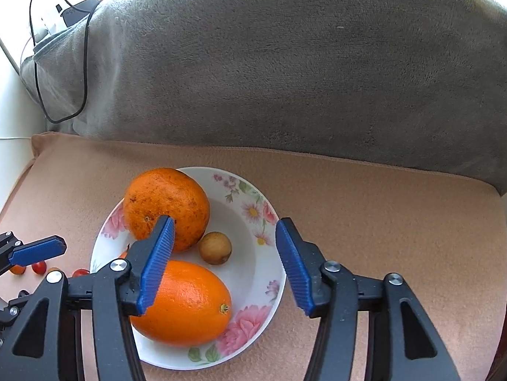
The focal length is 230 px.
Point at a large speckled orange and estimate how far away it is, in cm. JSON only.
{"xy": [158, 192], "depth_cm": 16.3}
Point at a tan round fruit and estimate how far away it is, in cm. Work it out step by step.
Position in the image: (214, 246)
Endpoints: (203, 236), (227, 260)
Span in pixels = sqrt((227 - 203)^2 + (260 - 236)^2) = 34 px
Actual span ≈ 2.6 cm
Distance = focal length * actual span / span in pixels = 230 * 2.6 / 34 = 17.6 cm
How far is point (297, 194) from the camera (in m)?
0.19
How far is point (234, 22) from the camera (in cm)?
12.6
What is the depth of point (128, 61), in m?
0.17
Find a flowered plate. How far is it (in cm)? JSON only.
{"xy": [253, 274], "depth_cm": 15.4}
